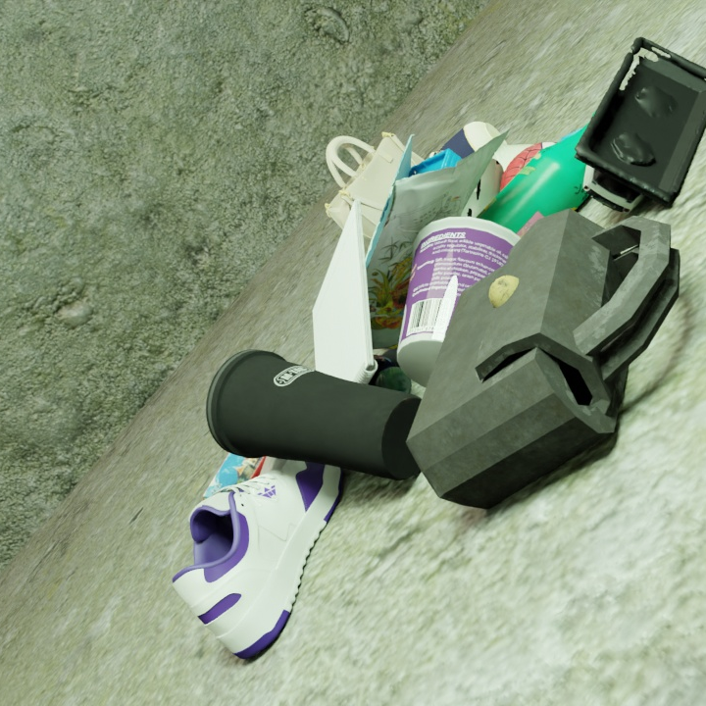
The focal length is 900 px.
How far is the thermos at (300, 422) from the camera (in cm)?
81.8
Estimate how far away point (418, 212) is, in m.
0.874
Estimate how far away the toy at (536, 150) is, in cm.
98.1
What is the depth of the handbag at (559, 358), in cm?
61.6
